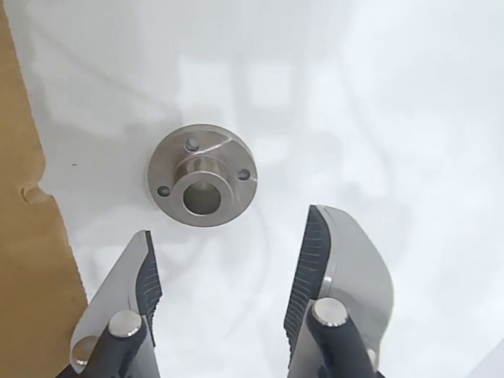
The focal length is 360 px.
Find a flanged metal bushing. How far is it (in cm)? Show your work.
Pixel: (200, 172)
Endpoints: (147, 175), (256, 175)
Apparent span = 256 − 147 = 109 px
Real span ≈ 5.7 cm
Depth = focal length × real span / apparent span = 360 × 5.7 / 109 = 18.8 cm
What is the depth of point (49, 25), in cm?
14.2
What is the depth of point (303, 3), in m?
0.143
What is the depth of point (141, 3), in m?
0.140
